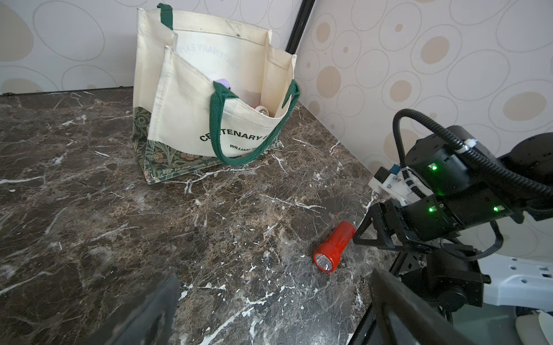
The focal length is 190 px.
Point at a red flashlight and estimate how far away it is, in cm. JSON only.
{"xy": [327, 254], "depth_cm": 36.1}
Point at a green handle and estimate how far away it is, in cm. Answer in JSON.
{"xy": [221, 94], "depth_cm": 24.6}
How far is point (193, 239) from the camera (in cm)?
33.8
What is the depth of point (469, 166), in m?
0.216
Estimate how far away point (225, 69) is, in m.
0.460
